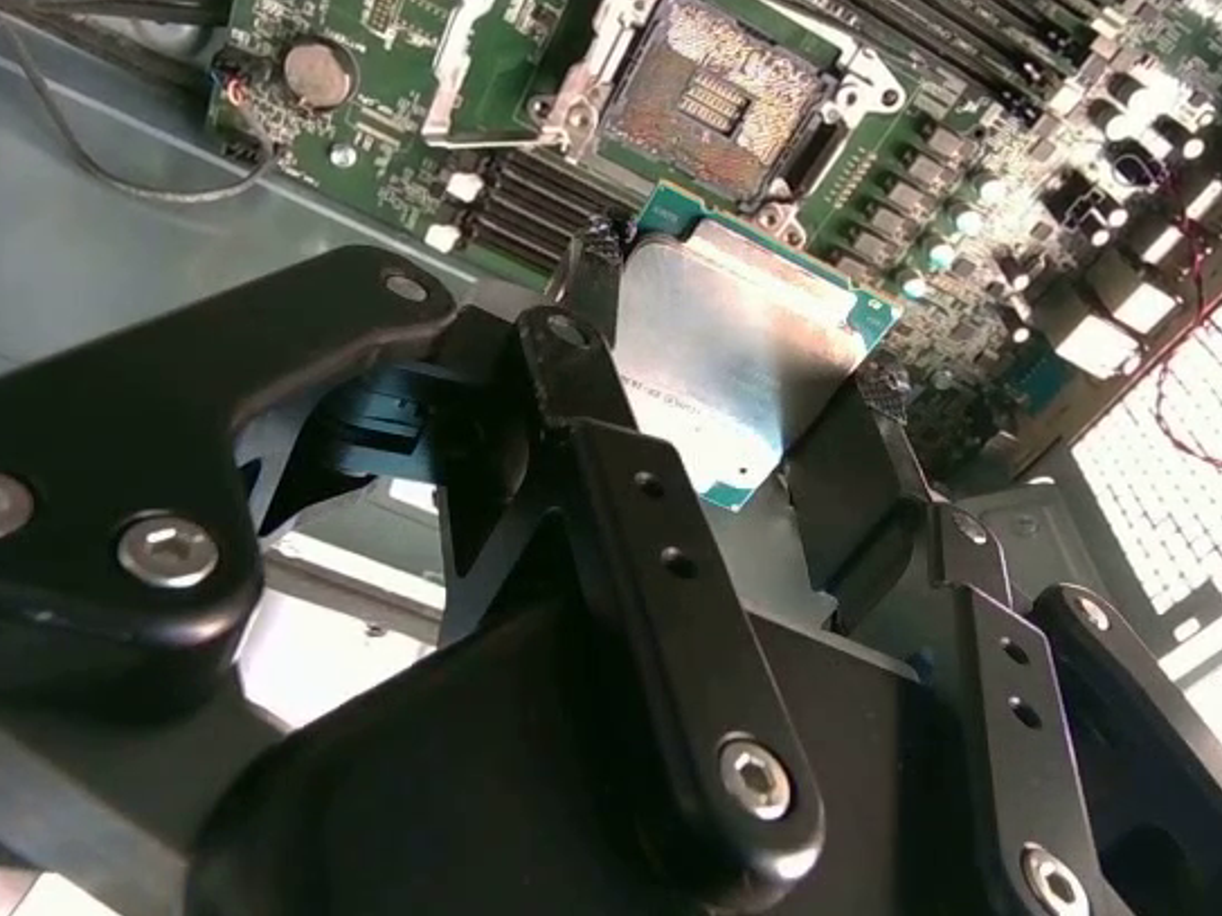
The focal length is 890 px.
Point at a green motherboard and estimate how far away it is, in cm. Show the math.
Location: (917, 66)
Edge pixels: (228, 138), (1214, 138)
Span in pixels = 1214 - 228 = 986 px
Physical span ≈ 31.7 cm
Depth = focal length · physical span / span in pixels = 890 · 31.7 / 986 = 28.6 cm
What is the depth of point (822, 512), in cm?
14.3
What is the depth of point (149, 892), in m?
0.057
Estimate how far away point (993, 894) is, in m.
0.067
